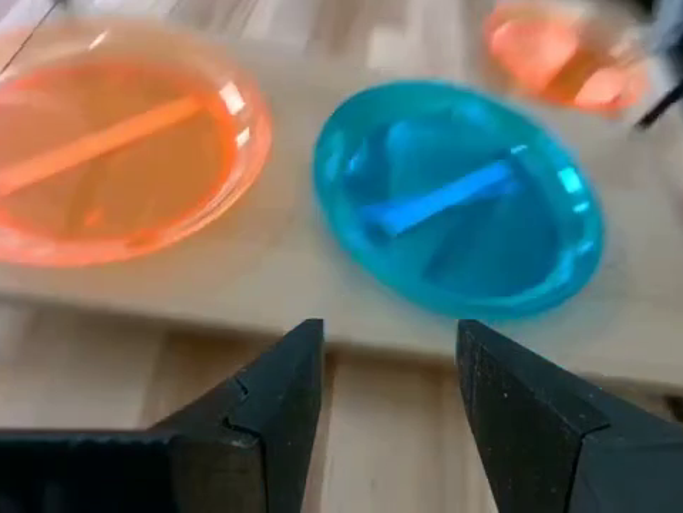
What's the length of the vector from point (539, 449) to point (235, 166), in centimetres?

That's roughly 20.3 cm.

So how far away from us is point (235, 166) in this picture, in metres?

I'd say 0.236 m.

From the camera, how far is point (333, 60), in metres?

Roughly 0.303 m.

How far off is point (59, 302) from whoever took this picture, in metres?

Depth: 0.187 m.

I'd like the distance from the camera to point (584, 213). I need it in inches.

Approximately 9.8 in.

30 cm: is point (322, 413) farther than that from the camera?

No.

